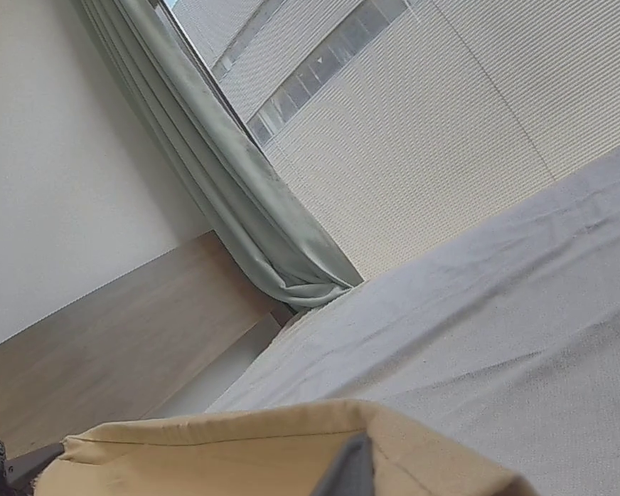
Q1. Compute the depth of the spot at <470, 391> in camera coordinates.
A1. It's roughly 13.5in from the lens.

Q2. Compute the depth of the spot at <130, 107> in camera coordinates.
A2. It's roughly 60.1in from the lens.

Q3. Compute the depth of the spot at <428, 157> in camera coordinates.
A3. It's roughly 43.6in from the lens.

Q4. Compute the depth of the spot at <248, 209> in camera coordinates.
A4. It's roughly 52.8in from the lens.

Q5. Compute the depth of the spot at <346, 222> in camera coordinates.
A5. It's roughly 53.0in from the lens.

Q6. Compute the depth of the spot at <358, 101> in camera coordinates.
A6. It's roughly 45.7in from the lens.

